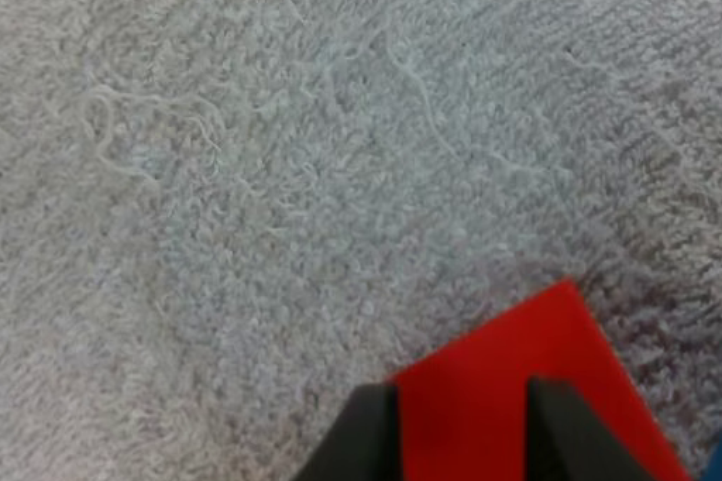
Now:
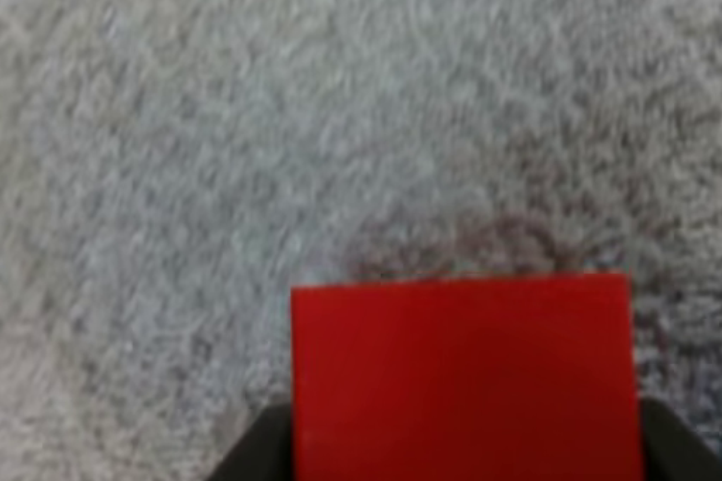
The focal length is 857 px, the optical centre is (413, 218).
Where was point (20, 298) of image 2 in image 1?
[175, 379]
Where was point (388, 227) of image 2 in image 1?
[437, 284]
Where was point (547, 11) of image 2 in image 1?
[532, 100]
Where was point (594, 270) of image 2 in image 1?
[600, 293]
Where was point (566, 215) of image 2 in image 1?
[571, 253]
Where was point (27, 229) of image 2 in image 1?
[174, 326]
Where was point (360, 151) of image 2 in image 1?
[407, 230]
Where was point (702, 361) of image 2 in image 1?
[701, 353]
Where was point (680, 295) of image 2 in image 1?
[673, 303]
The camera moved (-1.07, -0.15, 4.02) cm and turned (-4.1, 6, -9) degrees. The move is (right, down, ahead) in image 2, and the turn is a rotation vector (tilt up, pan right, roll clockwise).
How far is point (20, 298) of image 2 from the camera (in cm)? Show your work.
In image 1: (175, 379)
Lens distortion: small
Without the rotation = (175, 379) rotated by (4.1, -6, 9) degrees = (60, 274)
Shift in x = 60 − 20 = 40 px
Pixels from centre = 60 − 413 = -353 px
Depth = (focal length × move right − pixels from centre × move ahead) / shift = (857 × (-1.07) − (-353) × 4.02) / 40 = (-916.99 − (-1419.06)) / 40 = 502.07 / 40 = 12.6 cm
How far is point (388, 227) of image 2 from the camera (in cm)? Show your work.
In image 1: (437, 284)
Lens distortion: small
Without the rotation = (437, 284) rotated by (4.1, -6, 9) degrees = (342, 219)
Shift in x = 342 − 388 = -46 px
Pixels from centre = 342 − 413 = -71 px
Depth = (focal length × move right − pixels from centre × move ahead) / shift = (857 × (-1.07) − (-71) × 4.02) / (-46) = (-916.99 − (-285.42)) / (-46) = -631.57 / (-46) = 13.7 cm
